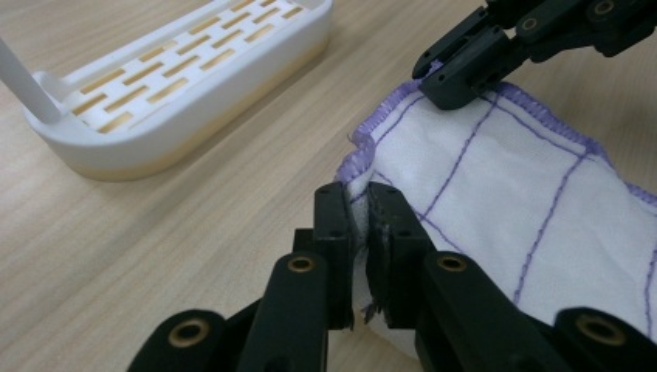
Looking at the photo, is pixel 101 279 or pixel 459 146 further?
pixel 459 146

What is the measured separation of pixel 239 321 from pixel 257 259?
2.68 inches

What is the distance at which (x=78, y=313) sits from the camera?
0.375 ft

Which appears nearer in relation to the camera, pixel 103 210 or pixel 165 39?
pixel 103 210

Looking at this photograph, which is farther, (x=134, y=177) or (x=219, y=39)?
(x=219, y=39)

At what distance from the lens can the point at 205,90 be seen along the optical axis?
143mm

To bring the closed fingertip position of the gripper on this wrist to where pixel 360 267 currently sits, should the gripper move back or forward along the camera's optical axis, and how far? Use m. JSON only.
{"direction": "back", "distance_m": 0.021}

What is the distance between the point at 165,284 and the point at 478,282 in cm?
10.8

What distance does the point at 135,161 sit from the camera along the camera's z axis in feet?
0.443

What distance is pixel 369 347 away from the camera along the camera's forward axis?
0.111 meters

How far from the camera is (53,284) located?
4.67 inches

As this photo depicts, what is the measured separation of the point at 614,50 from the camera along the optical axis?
0.394ft

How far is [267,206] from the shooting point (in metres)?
0.143

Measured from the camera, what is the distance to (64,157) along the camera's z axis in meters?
0.134

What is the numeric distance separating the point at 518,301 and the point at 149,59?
19.0 cm

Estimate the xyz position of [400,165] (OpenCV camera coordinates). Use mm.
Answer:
(28, -8, 125)

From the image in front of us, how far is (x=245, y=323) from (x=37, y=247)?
111mm

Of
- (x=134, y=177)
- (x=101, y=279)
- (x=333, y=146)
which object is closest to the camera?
(x=101, y=279)

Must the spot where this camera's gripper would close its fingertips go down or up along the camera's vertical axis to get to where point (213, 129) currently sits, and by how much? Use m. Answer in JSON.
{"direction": "up", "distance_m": 0.033}

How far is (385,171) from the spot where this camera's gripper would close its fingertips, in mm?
18

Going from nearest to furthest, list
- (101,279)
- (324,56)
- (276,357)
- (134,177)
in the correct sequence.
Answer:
1. (276,357)
2. (101,279)
3. (134,177)
4. (324,56)

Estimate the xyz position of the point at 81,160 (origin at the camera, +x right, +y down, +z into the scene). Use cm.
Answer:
(-9.6, -1.0, 13.1)

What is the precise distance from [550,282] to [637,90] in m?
0.189

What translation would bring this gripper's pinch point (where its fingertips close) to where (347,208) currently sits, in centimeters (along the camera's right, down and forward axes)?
(-0.5, 0.0, -2.1)

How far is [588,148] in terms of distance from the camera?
161mm

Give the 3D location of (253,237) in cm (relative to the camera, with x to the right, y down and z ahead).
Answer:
(-3.0, 2.1, 13.5)

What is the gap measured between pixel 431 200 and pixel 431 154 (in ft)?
0.079
